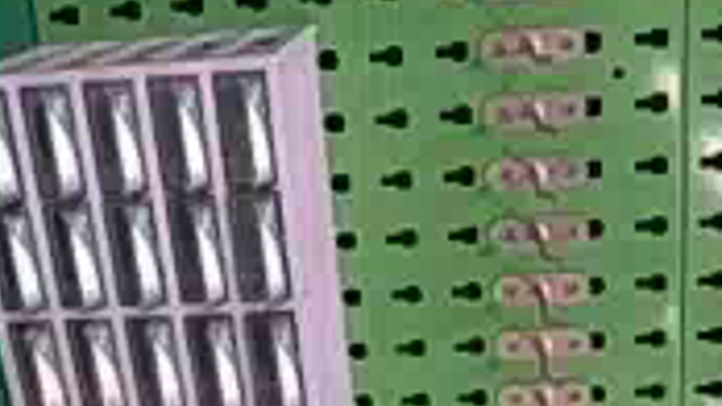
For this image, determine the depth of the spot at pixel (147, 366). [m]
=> 0.620 metres.
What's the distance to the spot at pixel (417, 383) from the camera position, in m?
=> 0.772 metres.
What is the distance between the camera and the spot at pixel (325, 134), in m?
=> 0.706 metres.
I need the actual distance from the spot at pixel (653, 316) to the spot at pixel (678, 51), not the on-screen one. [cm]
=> 21.8 centimetres.
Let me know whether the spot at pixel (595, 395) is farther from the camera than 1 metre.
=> No.
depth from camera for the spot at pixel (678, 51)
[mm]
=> 661 millimetres.
